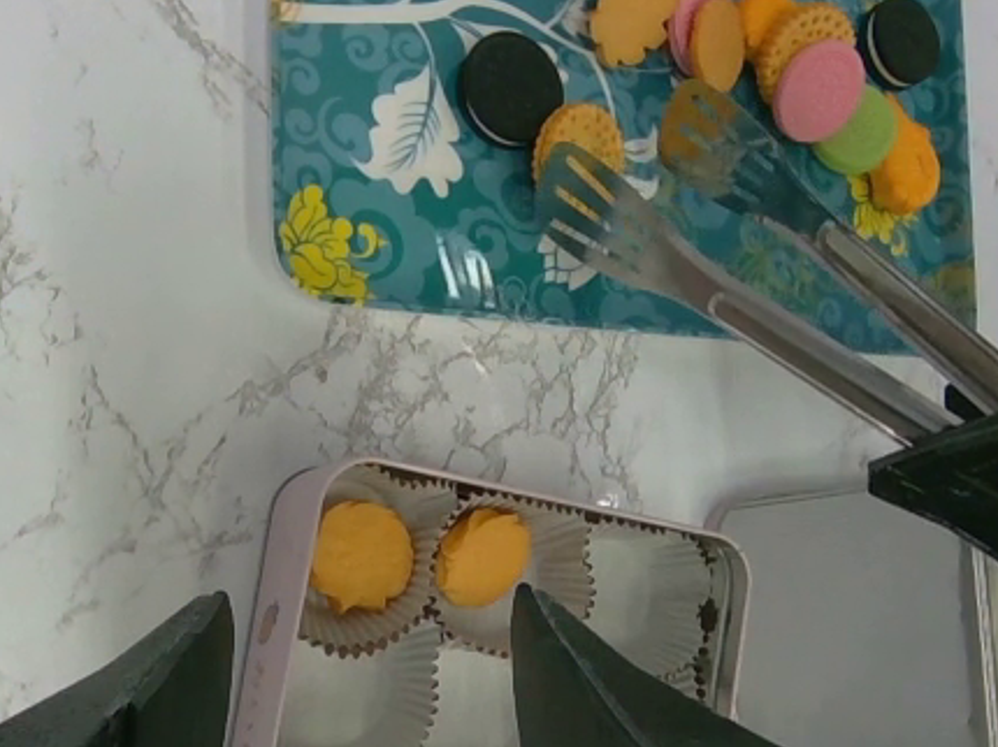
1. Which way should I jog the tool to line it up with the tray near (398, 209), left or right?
Right
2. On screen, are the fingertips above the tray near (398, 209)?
No
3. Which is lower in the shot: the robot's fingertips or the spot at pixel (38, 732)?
The spot at pixel (38, 732)
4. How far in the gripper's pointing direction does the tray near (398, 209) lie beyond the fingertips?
9.6 in
